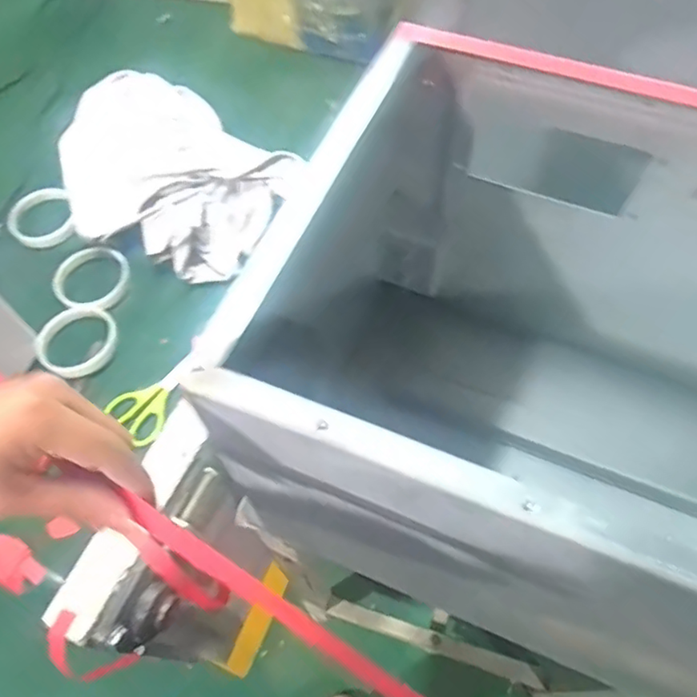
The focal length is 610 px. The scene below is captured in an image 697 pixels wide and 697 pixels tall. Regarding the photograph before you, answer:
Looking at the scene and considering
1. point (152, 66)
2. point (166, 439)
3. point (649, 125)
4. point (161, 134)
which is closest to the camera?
point (649, 125)

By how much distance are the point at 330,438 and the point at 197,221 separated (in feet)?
1.632

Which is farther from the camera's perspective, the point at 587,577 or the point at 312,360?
the point at 312,360

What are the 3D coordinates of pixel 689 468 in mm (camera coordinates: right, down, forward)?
(344, 121, 614)

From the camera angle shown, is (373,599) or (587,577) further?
(373,599)

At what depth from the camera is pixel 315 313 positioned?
2.073 feet

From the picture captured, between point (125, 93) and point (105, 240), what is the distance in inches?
9.37

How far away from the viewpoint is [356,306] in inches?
25.12

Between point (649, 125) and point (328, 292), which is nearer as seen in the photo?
point (649, 125)

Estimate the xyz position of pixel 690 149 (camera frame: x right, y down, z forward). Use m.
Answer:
(0.232, -0.135, 0.413)

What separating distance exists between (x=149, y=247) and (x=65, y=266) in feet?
0.358

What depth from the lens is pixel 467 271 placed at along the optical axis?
59.4 centimetres

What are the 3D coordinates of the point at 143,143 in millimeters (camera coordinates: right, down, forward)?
(-257, -257, 763)

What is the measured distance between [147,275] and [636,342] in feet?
1.716

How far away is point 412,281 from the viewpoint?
579mm

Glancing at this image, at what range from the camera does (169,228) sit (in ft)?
2.298

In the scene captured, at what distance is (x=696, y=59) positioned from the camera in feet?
1.848

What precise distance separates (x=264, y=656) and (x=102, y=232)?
878 millimetres

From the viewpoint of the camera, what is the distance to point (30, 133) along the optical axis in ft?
3.042

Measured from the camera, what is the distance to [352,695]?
113.6 centimetres

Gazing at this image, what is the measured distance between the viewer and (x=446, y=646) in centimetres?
104.2

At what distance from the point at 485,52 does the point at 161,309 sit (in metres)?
0.440

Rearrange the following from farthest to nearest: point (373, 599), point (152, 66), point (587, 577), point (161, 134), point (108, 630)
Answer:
point (373, 599)
point (152, 66)
point (161, 134)
point (108, 630)
point (587, 577)
